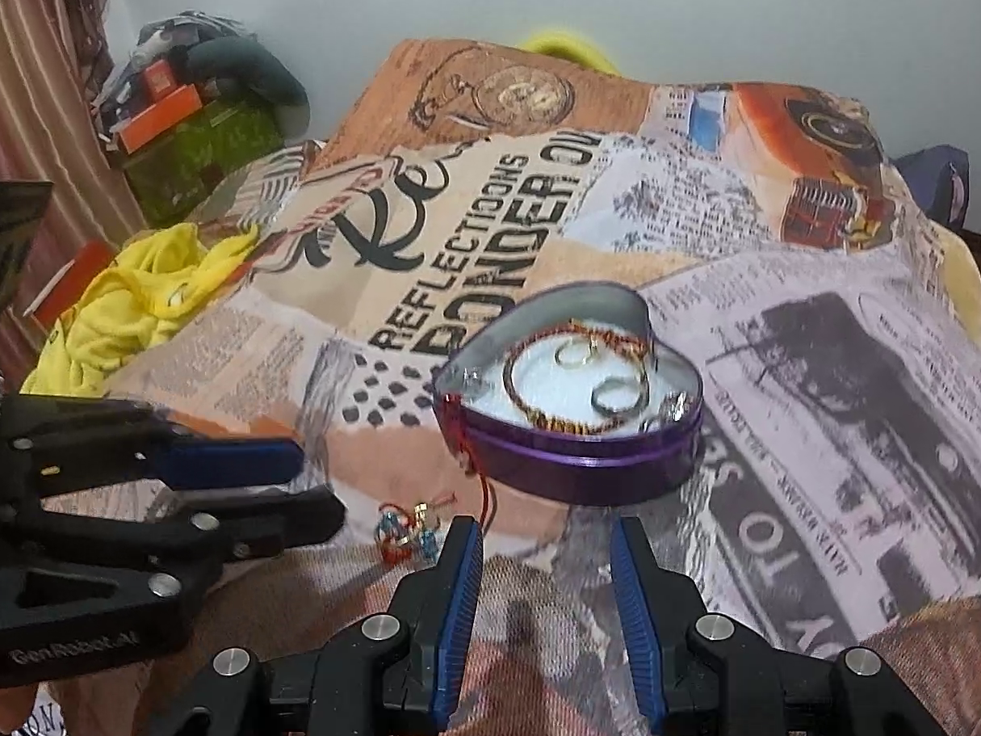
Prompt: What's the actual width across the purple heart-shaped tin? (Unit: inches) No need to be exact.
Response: 3

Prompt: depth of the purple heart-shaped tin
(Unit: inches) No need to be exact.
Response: 6

